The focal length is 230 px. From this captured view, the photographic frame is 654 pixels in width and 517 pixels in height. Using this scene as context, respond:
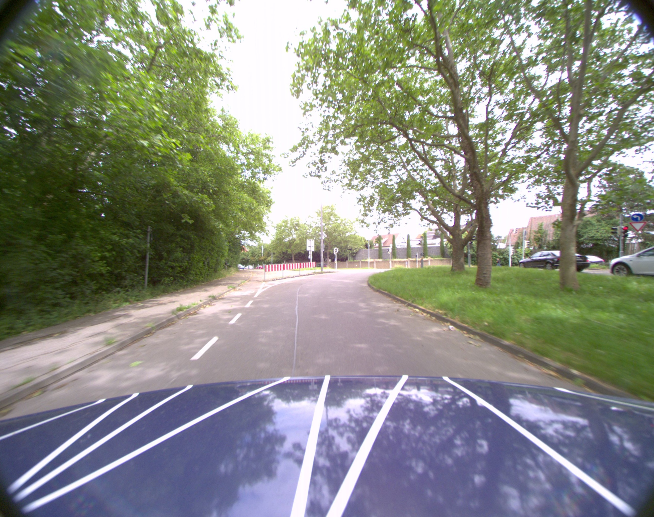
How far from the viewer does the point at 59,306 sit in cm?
557

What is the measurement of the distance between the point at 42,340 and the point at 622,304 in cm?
1345

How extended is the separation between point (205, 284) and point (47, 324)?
991 cm

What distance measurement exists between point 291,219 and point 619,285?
47745 mm

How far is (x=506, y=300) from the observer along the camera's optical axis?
6.78 metres

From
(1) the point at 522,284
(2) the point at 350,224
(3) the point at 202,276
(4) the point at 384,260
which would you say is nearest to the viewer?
(1) the point at 522,284

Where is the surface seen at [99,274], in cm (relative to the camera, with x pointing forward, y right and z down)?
(660, -658, 39)

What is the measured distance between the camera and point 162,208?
34.6 ft

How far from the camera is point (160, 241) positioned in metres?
11.0

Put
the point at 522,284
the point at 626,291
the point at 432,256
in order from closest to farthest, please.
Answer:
the point at 626,291 → the point at 522,284 → the point at 432,256

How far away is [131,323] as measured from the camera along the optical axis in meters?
5.61

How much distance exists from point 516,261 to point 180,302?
49.0m

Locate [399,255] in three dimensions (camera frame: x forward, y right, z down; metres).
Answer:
(53.69, 16.51, -1.21)

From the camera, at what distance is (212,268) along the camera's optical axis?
18.0m

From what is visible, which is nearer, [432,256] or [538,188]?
[538,188]

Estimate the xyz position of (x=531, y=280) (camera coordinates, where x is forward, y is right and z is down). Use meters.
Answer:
(9.83, 8.70, 0.84)

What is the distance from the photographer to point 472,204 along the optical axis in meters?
8.17

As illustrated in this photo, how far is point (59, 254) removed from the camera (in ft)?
19.3

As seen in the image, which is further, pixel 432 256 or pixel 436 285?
pixel 432 256

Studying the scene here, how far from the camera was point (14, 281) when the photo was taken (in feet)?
15.9

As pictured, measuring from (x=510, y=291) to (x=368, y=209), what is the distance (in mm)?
13518

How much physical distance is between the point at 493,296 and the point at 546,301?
1307 millimetres

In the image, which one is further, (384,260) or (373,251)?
(373,251)
